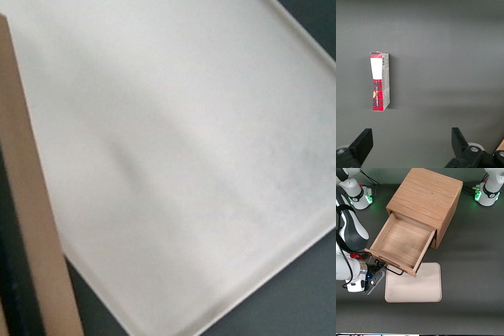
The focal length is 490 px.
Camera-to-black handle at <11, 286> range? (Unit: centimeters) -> ~15.7 centimeters.
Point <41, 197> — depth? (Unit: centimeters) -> ~25.6 centimeters.
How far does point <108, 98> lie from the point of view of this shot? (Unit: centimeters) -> ~42.7 centimeters.
